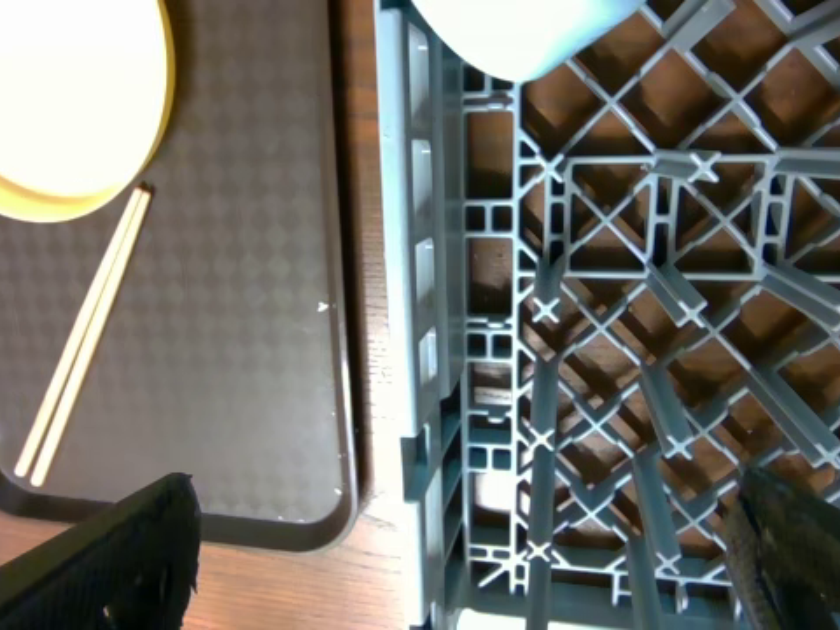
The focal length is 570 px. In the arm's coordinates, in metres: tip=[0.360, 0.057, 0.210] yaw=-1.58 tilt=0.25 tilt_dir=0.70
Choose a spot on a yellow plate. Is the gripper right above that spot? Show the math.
Yellow plate: pixel (37, 77)
Where the gripper would land: (524, 288)
Offset right in the picture ≈ -0.279 m
Offset up in the picture ≈ 0.109 m
Picture right, in the arm's axes = (cos(yaw), sin(yaw)) = (cos(-1.58), sin(-1.58)) = (-0.009, -1.000)
Picture up, in the arm's axes = (-sin(yaw), cos(yaw)) = (1.000, -0.009)
Move = offset right * picture right + offset up * picture up = -0.279 * (-0.009, -1.000) + 0.109 * (1.000, -0.009) = (0.112, 0.278) m
Target = tip + move = (0.360, 0.057) + (0.112, 0.278) = (0.472, 0.335) m
Distance to move = sqrt(0.112^2 + 0.278^2) = 0.300 m
Lined up (within 0.02 m)? 0.300 >= 0.02, so no
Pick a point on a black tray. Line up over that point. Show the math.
Black tray: pixel (212, 399)
Where the gripper would land: (524, 288)
Offset right in the picture ≈ -0.196 m
Offset up in the picture ≈ -0.084 m
Picture right, in the arm's axes = (cos(yaw), sin(yaw)) = (cos(-1.58), sin(-1.58)) = (-0.009, -1.000)
Picture up, in the arm's axes = (-sin(yaw), cos(yaw)) = (1.000, -0.009)
Move = offset right * picture right + offset up * picture up = -0.196 * (-0.009, -1.000) + (-0.084) * (1.000, -0.009) = (-0.082, 0.197) m
Target = tip + move = (0.360, 0.057) + (-0.082, 0.197) = (0.278, 0.254) m
Distance to move = sqrt((-0.082)^2 + 0.197^2) = 0.213 m
Already lined up (within 0.02 m)? 0.213 >= 0.02, so no
